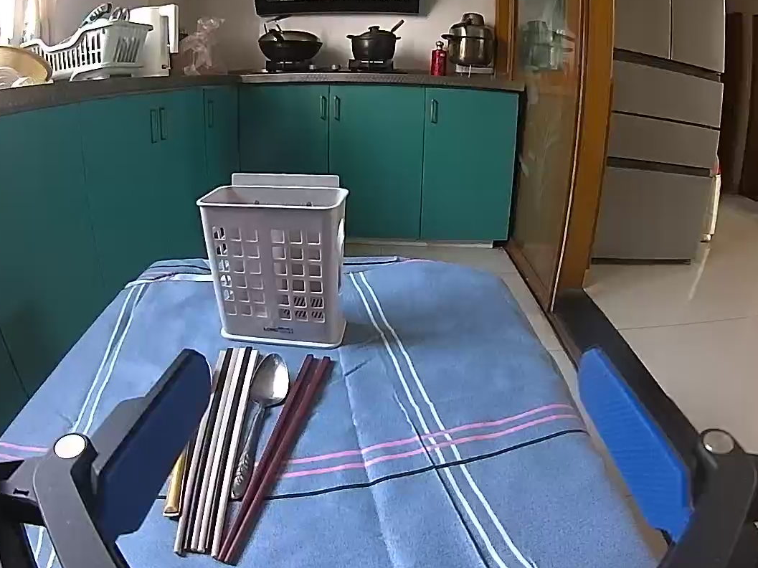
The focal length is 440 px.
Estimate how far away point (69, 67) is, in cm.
94.1
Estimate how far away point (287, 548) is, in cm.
22.0
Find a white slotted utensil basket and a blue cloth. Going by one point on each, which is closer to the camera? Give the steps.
White slotted utensil basket: at (272, 230), depth ≈ 40.5 cm
Blue cloth: at (392, 531), depth ≈ 24.0 cm
Depths: 24.0 < 40.5
Closer: blue cloth
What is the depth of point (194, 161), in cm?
145.2
